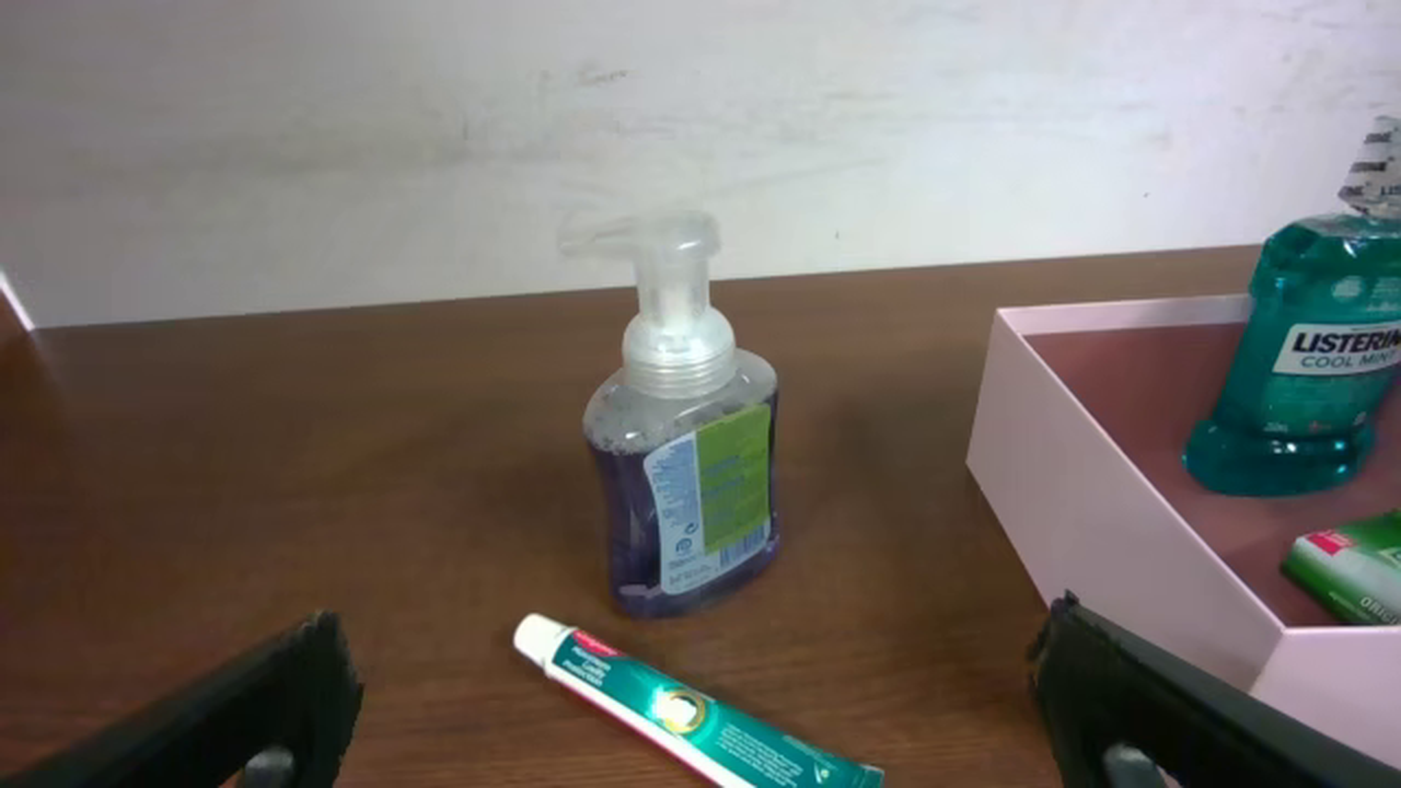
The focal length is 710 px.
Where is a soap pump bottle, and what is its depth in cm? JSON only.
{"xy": [684, 412], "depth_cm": 25.5}
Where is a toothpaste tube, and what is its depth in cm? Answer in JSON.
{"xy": [679, 719], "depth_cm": 24.8}
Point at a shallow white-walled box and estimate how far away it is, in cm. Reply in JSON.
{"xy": [1165, 550], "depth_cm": 21.6}
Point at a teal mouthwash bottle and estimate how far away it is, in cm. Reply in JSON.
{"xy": [1281, 445], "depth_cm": 32.9}
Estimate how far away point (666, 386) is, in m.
0.25
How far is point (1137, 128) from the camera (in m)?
0.57
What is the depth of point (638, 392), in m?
0.26
